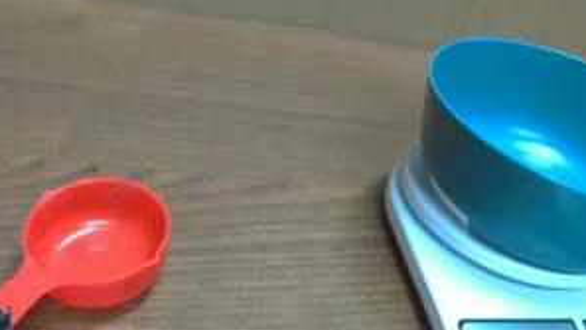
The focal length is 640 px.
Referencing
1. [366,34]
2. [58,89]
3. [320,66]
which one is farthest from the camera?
[366,34]

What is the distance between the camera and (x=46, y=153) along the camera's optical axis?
1.263 feet

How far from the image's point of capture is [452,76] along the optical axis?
38.7 centimetres

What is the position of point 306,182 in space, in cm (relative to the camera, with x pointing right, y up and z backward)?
(1.0, -1.1, -41.5)

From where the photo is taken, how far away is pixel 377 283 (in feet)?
1.16

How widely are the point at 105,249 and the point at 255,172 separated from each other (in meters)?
0.12

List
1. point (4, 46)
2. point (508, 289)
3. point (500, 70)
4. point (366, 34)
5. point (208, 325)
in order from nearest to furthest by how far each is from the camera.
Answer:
point (208, 325) → point (508, 289) → point (500, 70) → point (4, 46) → point (366, 34)

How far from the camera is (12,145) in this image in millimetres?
386

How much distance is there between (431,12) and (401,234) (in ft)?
1.10

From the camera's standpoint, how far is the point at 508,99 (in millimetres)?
419

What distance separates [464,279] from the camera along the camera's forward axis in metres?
0.33

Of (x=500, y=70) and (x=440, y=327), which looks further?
(x=500, y=70)

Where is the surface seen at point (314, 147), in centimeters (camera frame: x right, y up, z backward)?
(1.6, 1.3, -45.0)

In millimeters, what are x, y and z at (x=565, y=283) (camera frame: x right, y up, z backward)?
(143, -62, -331)

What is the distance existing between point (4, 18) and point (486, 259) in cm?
40.2

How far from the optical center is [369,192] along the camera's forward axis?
0.42 m

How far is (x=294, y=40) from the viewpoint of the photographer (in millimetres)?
590

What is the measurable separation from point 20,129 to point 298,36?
0.916 ft

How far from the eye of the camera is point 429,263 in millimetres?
340

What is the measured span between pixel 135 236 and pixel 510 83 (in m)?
0.26

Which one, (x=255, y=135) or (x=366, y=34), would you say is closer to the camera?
(x=255, y=135)

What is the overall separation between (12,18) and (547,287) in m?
0.43

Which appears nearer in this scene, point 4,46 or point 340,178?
point 340,178
